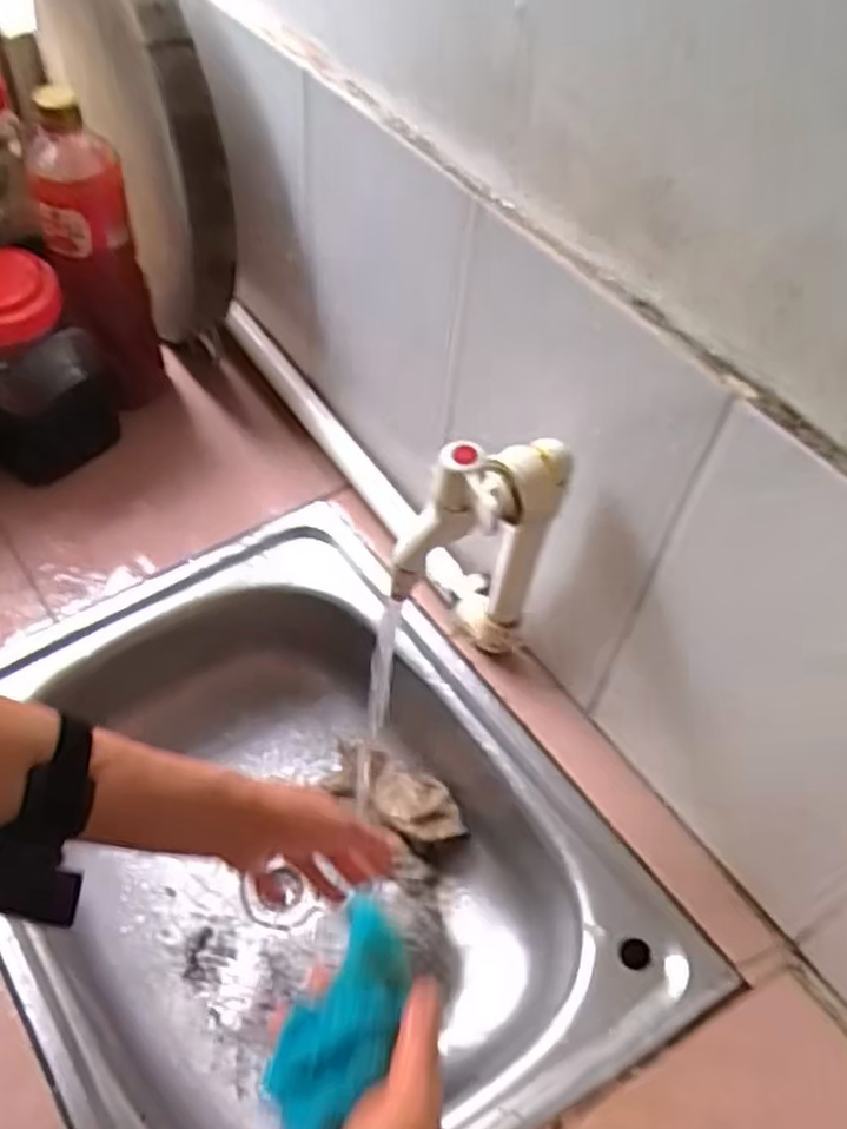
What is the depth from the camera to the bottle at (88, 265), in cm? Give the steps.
Opposite edges: (54, 85), (127, 408)
Real size parallel to the image plane ≈ 28.6 cm
Apparent size = √((127 - 54)² + (408 - 85)²) = 331 px
Focal length ≈ 920 px
Depth = focal length × real size / apparent size = 920 × 28.6 / 331 = 79.5 cm
